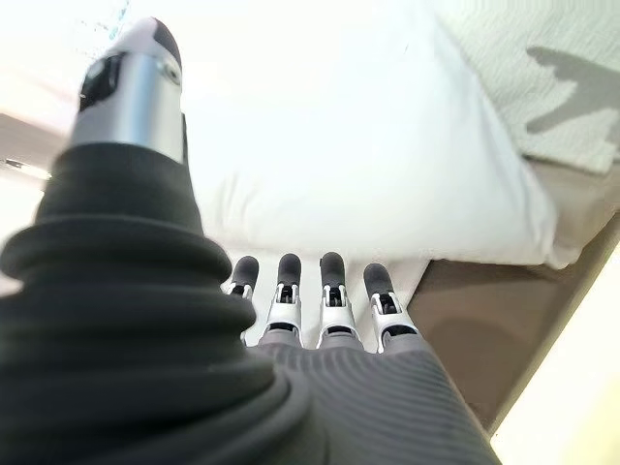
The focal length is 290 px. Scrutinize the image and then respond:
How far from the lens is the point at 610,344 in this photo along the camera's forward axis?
1.524ft

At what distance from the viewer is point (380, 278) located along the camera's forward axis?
153mm

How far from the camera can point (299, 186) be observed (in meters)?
0.473

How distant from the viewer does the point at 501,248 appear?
1.150ft

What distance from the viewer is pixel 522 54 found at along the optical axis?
1.183 ft

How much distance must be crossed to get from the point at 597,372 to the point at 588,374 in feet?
0.043

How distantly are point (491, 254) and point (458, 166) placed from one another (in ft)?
0.385

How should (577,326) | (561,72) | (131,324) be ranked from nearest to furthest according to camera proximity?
(131,324) → (561,72) → (577,326)

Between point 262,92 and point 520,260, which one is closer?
point 520,260

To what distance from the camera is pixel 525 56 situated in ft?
1.181

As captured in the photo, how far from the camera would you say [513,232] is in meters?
0.340

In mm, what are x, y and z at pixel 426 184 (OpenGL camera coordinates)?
(184, 66, -369)

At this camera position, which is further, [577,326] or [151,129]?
[577,326]

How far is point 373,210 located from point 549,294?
0.266 metres

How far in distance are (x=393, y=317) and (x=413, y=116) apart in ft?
1.113

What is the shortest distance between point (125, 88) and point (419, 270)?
529 millimetres

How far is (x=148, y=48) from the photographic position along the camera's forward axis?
71mm

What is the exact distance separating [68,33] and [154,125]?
3.362m

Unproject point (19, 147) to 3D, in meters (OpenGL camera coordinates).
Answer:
(-2.177, 0.734, -2.381)

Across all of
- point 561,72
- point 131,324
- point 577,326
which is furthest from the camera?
point 577,326

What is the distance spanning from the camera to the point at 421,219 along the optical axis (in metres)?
0.373

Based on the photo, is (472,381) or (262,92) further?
(262,92)

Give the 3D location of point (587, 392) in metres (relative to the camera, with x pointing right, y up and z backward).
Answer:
(0.513, -0.263, -0.464)
